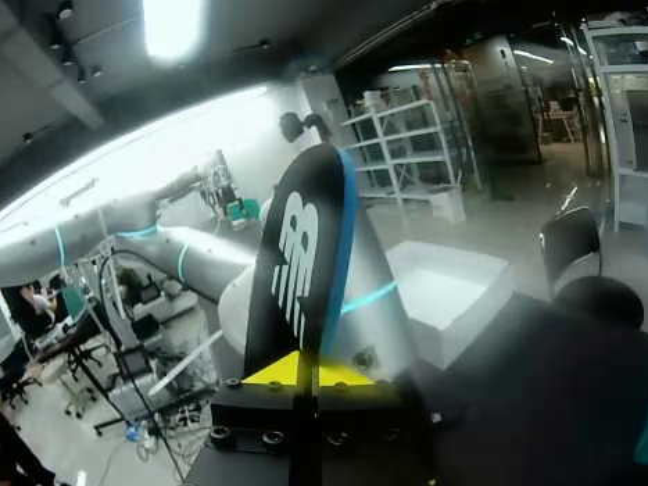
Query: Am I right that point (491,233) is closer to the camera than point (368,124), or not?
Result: yes
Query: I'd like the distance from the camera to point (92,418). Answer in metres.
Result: 1.56
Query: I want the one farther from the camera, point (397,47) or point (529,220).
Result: point (397,47)
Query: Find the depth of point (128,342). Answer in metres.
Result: 1.71
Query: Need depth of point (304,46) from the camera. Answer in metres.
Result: 4.41
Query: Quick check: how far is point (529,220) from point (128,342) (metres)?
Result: 3.79
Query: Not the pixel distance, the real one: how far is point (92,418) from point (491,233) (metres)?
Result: 4.09
